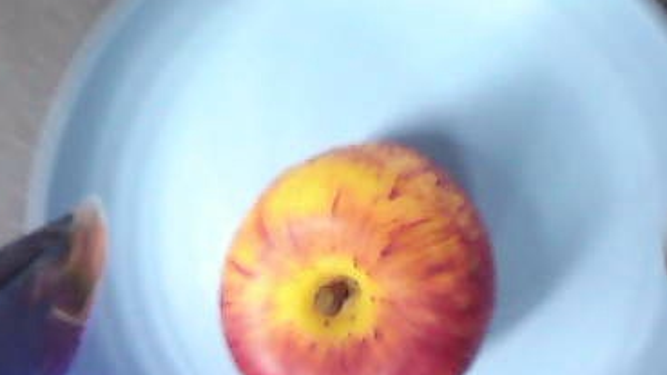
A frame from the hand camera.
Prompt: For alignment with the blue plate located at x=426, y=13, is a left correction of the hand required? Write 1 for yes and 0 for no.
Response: 0

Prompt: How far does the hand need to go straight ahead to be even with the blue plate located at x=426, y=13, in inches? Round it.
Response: 5 in

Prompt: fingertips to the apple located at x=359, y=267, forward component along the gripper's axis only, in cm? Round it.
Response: 3 cm

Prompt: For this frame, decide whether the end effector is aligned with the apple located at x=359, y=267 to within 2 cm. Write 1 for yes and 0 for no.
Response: 0

